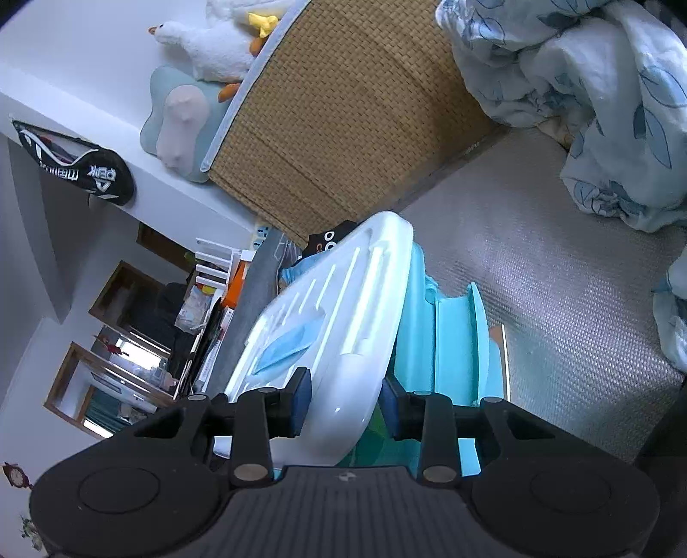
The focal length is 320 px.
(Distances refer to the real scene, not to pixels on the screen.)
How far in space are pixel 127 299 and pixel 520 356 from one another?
4.382 meters

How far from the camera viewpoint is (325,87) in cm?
52.4

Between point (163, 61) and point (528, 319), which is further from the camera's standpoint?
point (163, 61)

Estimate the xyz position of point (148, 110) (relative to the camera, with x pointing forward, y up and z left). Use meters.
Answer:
(0.743, 0.622, 0.624)

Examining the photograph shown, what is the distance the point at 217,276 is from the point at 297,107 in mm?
679

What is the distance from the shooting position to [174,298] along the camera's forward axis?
6.216ft

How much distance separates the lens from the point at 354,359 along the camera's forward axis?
0.432ft

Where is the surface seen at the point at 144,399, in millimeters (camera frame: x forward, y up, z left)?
(3442, -1236, 2571)

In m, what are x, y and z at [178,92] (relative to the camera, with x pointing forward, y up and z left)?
(0.612, 0.551, 0.426)

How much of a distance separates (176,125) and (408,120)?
594mm

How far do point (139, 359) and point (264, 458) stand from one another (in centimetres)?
421.3

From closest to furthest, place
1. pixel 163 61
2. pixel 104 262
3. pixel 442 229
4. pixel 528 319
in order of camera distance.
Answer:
pixel 528 319 < pixel 442 229 < pixel 163 61 < pixel 104 262

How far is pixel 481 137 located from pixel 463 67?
167 mm

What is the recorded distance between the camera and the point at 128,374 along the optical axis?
10.423 feet

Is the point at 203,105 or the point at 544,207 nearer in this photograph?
the point at 544,207

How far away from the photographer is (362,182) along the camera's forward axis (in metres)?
0.678

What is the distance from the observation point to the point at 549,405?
22.0cm

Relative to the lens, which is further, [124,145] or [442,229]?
[124,145]

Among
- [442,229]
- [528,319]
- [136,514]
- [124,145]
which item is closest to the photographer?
[136,514]

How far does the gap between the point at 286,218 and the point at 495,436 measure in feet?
2.669

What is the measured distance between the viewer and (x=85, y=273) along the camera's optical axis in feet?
10.242

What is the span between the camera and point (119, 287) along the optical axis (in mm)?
3447

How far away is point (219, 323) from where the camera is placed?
83.6cm
